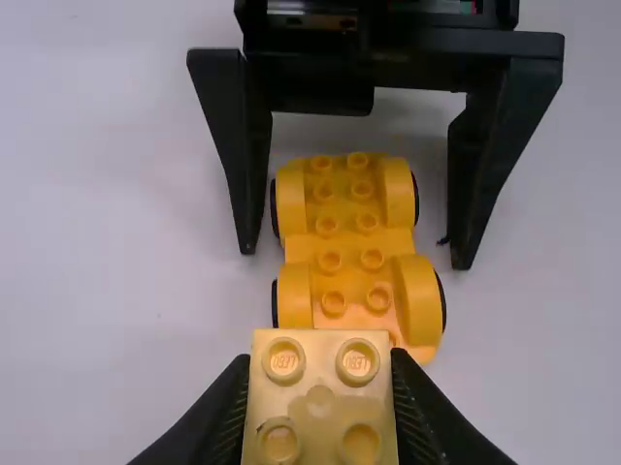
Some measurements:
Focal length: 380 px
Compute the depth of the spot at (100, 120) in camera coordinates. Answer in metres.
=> 0.218 m
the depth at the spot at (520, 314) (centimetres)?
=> 15.5 cm
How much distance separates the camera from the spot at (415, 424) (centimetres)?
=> 6.6 cm
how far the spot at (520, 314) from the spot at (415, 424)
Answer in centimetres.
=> 11.1 cm
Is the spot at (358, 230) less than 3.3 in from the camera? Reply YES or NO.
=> NO
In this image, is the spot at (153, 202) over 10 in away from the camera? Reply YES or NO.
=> NO
